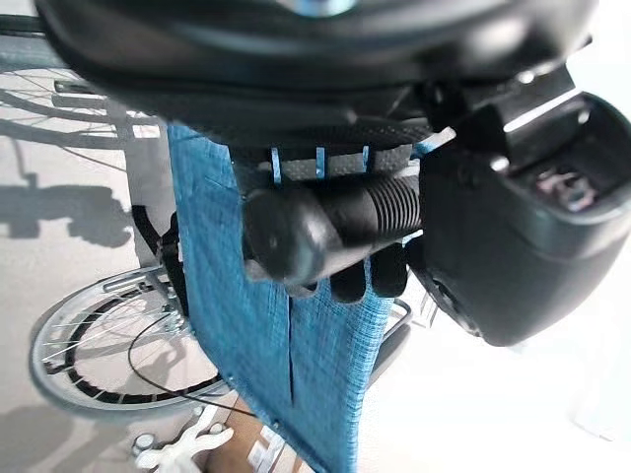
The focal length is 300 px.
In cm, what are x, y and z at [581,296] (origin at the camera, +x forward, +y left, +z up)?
(6.5, -5.5, -1.1)

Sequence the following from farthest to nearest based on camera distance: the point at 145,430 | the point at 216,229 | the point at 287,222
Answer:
1. the point at 145,430
2. the point at 216,229
3. the point at 287,222

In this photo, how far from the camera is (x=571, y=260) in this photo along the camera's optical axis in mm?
57

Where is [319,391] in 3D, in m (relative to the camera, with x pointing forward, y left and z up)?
(0.304, 0.011, -0.150)

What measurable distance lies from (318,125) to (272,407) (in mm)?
414

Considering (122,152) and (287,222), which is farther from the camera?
(122,152)

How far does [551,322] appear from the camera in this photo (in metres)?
0.071

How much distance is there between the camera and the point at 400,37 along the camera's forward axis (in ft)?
0.157

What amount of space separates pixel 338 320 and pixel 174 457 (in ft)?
3.982

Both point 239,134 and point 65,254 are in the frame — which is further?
point 65,254

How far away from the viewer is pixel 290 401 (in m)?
0.355

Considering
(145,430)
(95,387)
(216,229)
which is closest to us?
(216,229)

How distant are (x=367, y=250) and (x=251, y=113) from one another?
0.234 feet

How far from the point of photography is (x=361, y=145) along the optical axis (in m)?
0.100

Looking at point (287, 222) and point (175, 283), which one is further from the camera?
point (175, 283)

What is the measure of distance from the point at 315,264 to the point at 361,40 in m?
0.070

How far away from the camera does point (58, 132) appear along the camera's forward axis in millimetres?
613

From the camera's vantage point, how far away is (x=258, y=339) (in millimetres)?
372

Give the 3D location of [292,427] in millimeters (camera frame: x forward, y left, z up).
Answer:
(371, 48, -227)

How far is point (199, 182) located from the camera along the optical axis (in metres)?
0.389

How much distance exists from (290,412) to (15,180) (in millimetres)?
702

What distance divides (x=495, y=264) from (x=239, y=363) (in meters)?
0.435

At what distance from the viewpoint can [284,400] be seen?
0.364m
